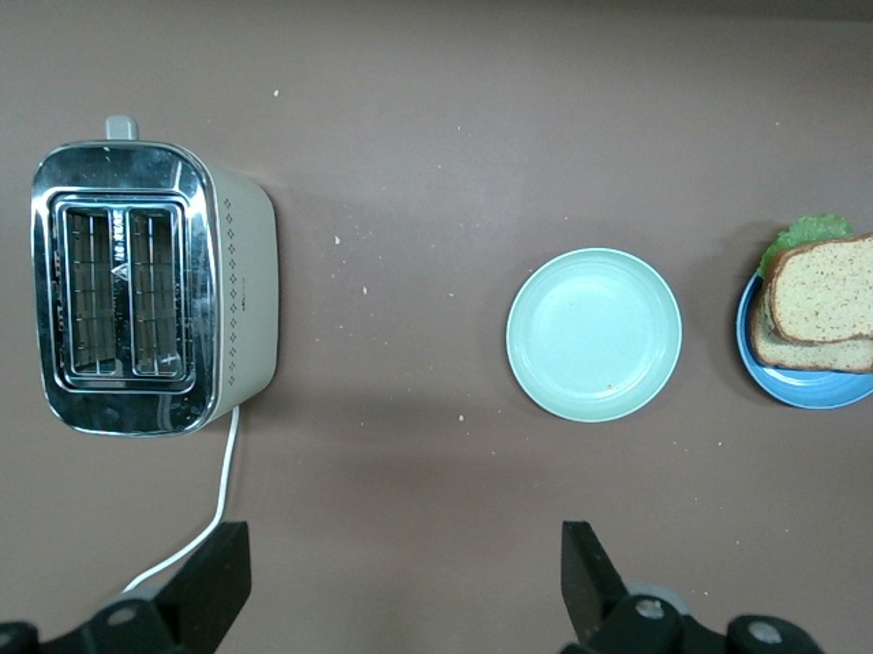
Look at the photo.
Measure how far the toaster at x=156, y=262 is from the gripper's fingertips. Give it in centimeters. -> 39.9 cm, roughly.
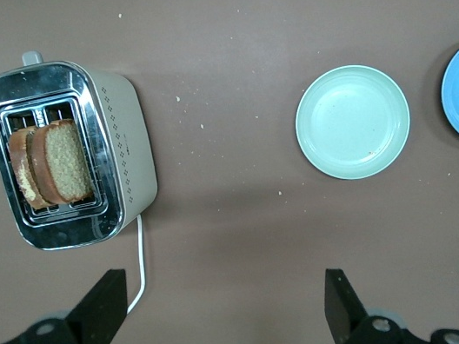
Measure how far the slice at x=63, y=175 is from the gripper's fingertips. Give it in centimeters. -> 33.9 cm, roughly.
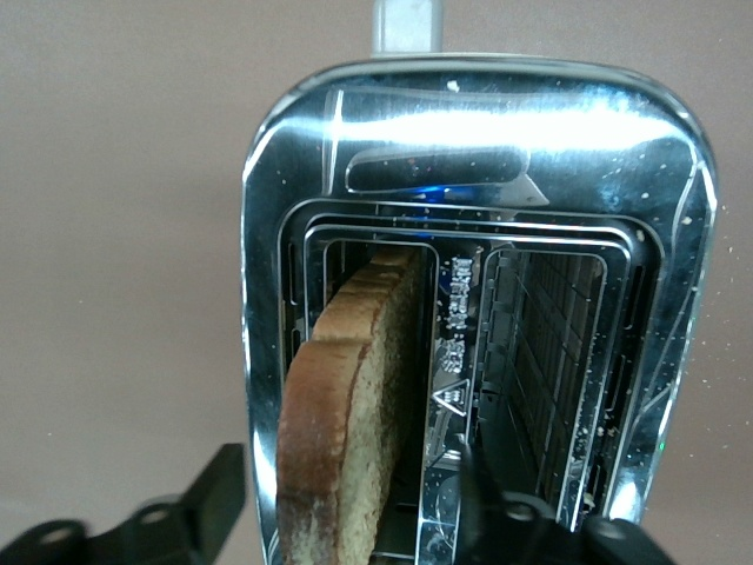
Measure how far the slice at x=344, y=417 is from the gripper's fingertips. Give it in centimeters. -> 5.1 cm, roughly.
